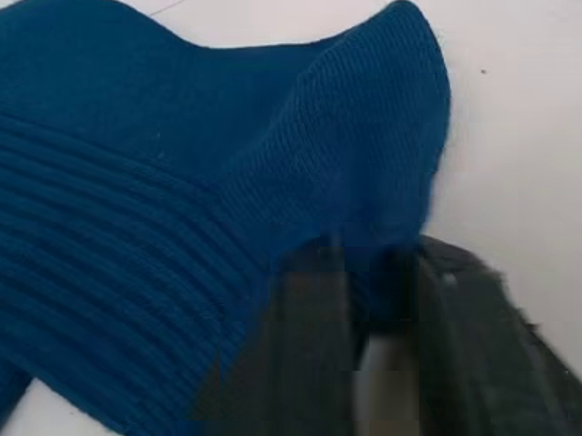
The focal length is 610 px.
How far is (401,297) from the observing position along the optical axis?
98mm

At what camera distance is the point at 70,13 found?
0.461 feet

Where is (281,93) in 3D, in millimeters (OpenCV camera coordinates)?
(-2, -26, 130)

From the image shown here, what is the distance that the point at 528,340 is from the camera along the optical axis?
0.219 feet

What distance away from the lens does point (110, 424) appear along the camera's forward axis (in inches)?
3.64

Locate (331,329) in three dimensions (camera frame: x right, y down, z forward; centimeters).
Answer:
(0.4, 1.2, 6.7)

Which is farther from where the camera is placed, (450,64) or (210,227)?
(450,64)

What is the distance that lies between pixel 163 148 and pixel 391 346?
5.7cm

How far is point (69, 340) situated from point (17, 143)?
41 mm

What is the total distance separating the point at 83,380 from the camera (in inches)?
3.68

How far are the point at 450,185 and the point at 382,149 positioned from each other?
0.049 feet

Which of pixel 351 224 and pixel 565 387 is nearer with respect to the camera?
pixel 565 387

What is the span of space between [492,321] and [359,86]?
5.8 cm

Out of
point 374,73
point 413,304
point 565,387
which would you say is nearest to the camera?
point 565,387

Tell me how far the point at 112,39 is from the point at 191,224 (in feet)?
0.187

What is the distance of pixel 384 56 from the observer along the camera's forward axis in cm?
11.6

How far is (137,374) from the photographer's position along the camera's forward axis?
0.093 metres

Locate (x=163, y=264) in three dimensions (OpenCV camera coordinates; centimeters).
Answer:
(-2.1, 0.8, 10.2)

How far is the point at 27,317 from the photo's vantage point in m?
0.100

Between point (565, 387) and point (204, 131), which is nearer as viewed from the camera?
point (565, 387)

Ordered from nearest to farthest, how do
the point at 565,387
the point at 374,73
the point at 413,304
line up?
the point at 565,387, the point at 413,304, the point at 374,73

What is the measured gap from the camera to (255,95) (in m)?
0.131
